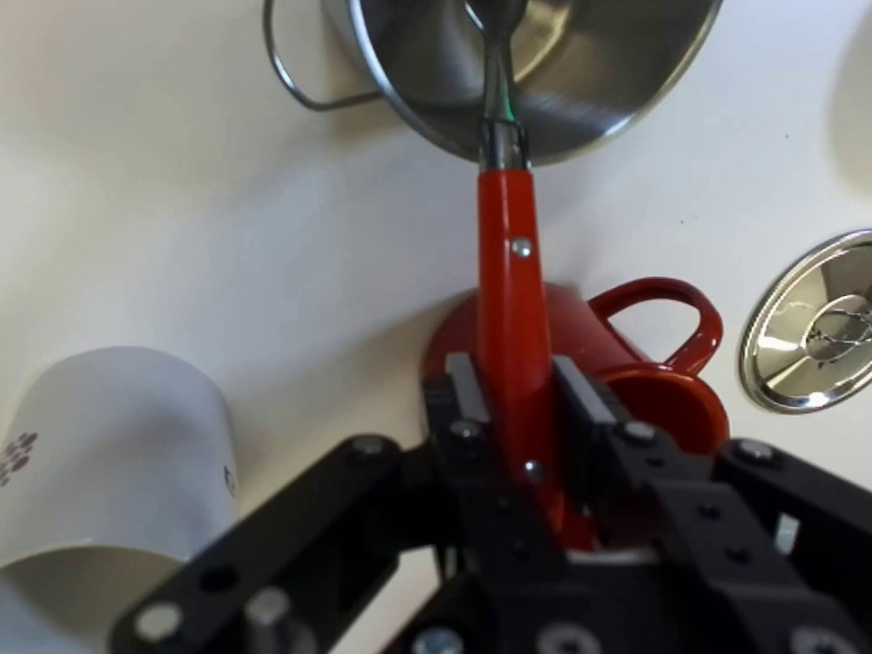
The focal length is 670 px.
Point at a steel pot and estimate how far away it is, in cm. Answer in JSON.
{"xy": [605, 51], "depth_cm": 19.8}
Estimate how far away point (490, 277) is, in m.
0.16
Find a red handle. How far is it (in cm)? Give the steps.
Pixel: (512, 298)
Edge pixels: (479, 348), (548, 344)
Size in pixels = sqrt((548 - 479)**2 + (348 - 344)**2) = 69 px
Actual size ~ 1.6 cm
Distance = focal length * actual size / size in pixels = 670 * 1.6 / 69 = 15.5 cm
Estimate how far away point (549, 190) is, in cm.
25.3
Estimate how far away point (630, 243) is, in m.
0.27
